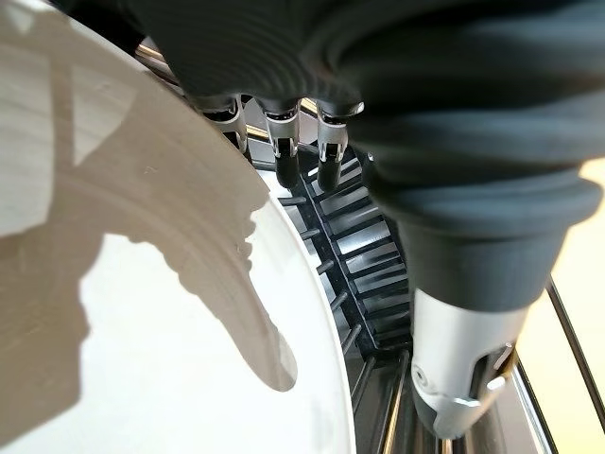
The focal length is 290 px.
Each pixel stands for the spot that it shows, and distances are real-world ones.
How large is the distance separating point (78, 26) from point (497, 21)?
4.03 inches

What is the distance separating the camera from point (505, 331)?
0.218 ft

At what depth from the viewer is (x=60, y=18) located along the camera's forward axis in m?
0.08

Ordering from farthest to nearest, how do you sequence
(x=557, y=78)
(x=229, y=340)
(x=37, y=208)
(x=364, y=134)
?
(x=229, y=340)
(x=37, y=208)
(x=364, y=134)
(x=557, y=78)

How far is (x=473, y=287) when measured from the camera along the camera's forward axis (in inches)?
2.43

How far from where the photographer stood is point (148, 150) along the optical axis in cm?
10.8

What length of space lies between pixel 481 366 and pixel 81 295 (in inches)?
5.53

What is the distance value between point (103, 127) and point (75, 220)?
0.03 meters

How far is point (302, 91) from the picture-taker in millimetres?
80

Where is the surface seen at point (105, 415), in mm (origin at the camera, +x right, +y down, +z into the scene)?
(-82, 70, 120)

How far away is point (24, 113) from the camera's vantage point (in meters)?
0.09

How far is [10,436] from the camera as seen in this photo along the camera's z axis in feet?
0.33

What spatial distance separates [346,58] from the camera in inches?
2.09

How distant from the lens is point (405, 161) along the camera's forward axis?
57mm

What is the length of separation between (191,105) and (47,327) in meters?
0.10

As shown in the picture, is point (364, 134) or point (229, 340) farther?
point (229, 340)

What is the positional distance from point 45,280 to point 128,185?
0.05 m

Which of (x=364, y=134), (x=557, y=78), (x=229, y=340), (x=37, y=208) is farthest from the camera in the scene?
(x=229, y=340)

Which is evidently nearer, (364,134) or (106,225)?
(364,134)

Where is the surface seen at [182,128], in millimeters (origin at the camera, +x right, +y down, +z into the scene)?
(-45, -41, 106)

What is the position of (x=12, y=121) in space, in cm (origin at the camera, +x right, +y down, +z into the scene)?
(-9.1, -3.7, 9.0)

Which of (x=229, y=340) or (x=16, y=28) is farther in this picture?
(x=229, y=340)
